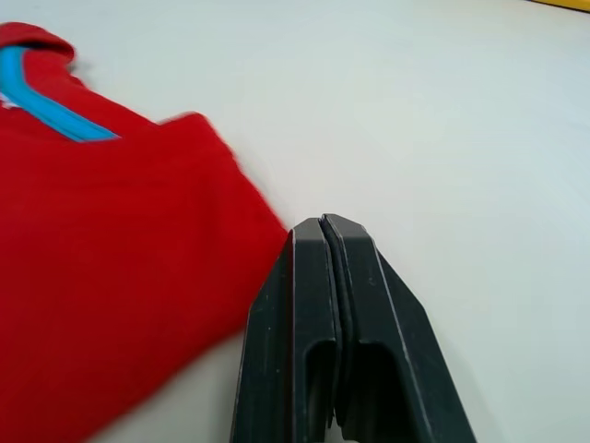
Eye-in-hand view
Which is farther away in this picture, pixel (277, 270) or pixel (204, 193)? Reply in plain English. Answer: That's pixel (204, 193).
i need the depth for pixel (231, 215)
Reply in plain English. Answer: Depth: 4.1 inches.
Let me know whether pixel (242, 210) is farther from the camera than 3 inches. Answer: Yes
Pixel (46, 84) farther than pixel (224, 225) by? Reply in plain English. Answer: Approximately 2.6 inches.
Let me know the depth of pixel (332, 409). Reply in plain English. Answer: It's roughly 2.5 inches from the lens.
